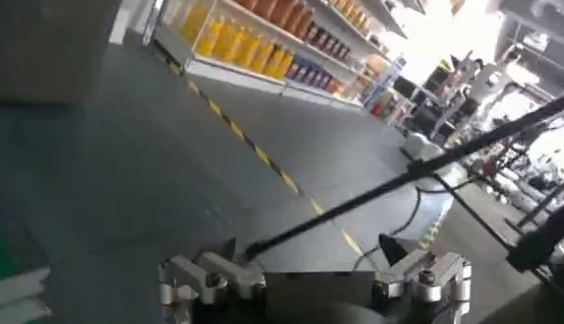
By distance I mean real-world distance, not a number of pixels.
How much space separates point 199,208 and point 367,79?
10.879 feet

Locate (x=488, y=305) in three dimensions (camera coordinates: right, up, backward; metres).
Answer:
(0.963, -0.668, -1.458)

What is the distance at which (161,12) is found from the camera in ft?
5.77

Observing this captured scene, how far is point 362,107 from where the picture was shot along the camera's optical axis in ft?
13.69

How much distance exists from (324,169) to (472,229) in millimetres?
1484

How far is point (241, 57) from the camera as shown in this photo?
6.593 ft

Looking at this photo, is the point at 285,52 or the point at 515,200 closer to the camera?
the point at 285,52

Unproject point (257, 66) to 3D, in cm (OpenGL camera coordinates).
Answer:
(-15.9, 62.5, -215.1)

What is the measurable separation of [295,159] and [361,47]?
2.12 metres

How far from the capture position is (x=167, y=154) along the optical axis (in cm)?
105.3

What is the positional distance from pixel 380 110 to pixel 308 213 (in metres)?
3.71

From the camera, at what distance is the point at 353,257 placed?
45.55 inches

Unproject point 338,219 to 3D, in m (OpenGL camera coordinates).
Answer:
(0.235, -0.237, -1.350)

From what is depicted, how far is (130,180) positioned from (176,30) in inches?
47.82

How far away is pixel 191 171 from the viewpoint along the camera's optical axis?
40.93 inches

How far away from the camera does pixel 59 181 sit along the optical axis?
0.72 m

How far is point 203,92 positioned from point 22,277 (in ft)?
4.29

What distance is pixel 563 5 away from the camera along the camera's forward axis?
4927 millimetres

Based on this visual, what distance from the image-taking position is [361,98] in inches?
156.03

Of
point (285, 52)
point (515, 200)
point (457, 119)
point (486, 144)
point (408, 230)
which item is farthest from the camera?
point (515, 200)

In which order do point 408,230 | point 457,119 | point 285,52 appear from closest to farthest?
point 408,230
point 285,52
point 457,119

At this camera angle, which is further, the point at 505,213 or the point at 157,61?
the point at 505,213

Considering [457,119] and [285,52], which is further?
[457,119]
